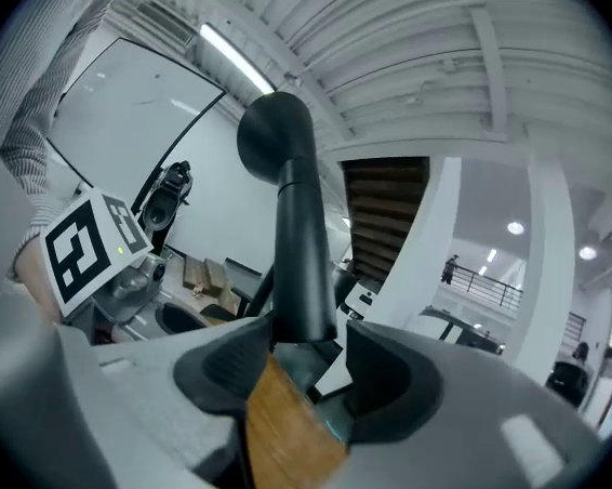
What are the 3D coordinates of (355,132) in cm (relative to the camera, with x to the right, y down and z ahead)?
(66.1, -149.6, 187.4)

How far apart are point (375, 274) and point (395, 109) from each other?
271.0 centimetres

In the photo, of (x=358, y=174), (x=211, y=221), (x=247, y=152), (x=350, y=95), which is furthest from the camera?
(x=211, y=221)

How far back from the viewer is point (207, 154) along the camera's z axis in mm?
2438

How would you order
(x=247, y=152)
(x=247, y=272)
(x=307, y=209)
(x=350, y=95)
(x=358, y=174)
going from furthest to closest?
(x=247, y=272), (x=358, y=174), (x=350, y=95), (x=247, y=152), (x=307, y=209)

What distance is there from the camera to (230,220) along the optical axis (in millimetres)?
3055

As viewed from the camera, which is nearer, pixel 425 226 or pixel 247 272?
pixel 425 226

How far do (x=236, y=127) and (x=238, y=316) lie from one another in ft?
10.509

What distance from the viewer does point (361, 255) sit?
318.5 centimetres

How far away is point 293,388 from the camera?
0.501 m

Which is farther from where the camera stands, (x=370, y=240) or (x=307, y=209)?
(x=370, y=240)

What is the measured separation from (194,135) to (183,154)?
0.380m

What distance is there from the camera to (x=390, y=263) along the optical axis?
8.986 ft

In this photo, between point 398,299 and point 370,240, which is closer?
point 398,299

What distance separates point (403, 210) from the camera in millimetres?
1990

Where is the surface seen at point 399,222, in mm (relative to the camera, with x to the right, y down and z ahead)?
(1375, -319, 2199)

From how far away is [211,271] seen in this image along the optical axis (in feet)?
8.072

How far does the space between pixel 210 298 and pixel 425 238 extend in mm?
2585

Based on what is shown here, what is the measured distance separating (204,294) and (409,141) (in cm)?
306.4

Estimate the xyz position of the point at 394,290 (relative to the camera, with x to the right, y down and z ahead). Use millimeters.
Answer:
(607, 321, 1033)

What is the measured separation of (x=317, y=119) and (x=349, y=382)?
318.4 cm

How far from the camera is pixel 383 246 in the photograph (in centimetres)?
272.0

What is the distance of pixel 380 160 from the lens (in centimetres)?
197.2
